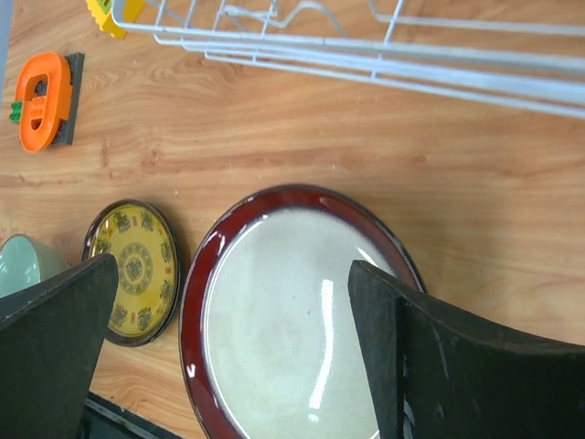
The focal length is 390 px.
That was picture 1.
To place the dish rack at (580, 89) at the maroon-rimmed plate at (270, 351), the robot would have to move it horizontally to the left in the image.
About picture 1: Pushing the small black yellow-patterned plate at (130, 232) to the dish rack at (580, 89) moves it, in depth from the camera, closer
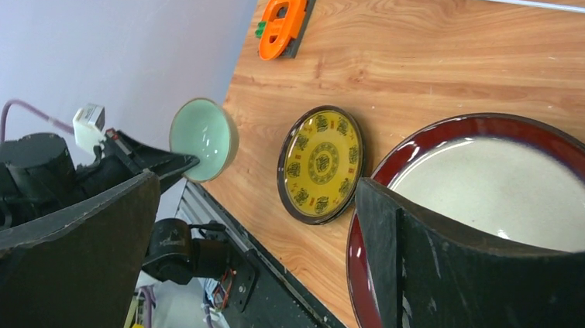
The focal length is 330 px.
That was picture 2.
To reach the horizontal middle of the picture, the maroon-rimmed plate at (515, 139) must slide left.
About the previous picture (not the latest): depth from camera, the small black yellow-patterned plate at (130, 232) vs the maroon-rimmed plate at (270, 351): farther
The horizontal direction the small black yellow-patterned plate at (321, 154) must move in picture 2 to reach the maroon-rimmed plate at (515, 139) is right.
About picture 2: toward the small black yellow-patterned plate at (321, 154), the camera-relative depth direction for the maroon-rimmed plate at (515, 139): farther
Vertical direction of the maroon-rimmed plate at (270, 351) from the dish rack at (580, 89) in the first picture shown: down
